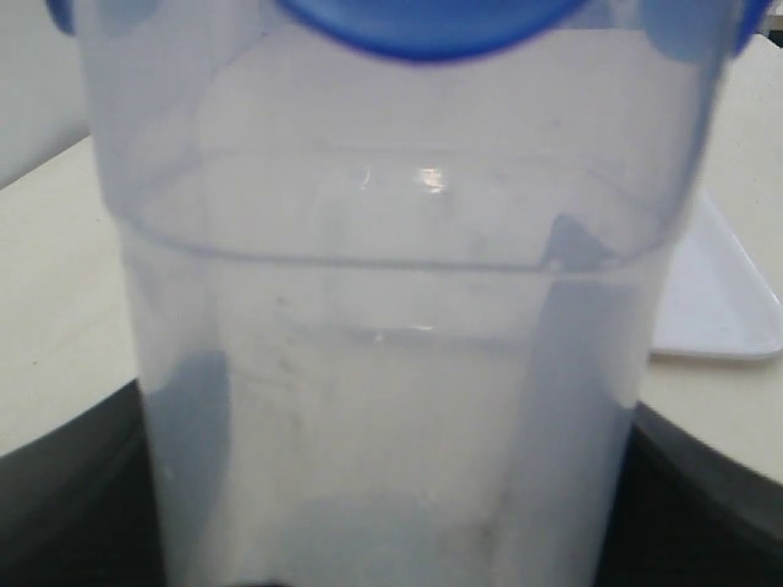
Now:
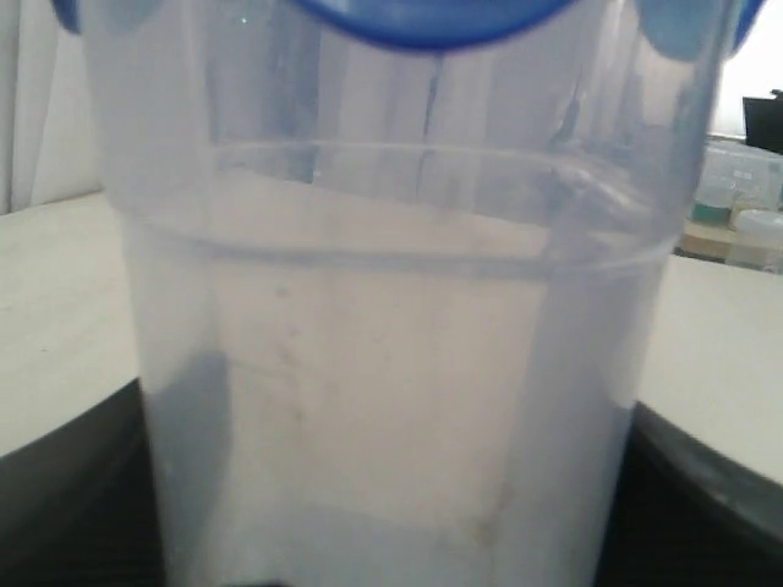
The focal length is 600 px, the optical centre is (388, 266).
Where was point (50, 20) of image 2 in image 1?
out of view
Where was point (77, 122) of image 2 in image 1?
out of view
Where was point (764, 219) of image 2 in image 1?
out of view
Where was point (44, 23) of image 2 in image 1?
out of view
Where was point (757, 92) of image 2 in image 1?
out of view
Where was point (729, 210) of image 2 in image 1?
out of view
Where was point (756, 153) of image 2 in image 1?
out of view
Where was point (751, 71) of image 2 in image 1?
out of view
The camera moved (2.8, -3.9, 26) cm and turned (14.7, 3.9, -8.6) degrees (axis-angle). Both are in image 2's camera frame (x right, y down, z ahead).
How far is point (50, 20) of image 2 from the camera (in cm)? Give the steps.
In image 1: out of view, so can't triangulate
Depth by eye ≈ 44.5 cm
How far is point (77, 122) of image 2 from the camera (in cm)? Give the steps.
In image 1: out of view, so can't triangulate
Depth by eye ≈ 49.7 cm
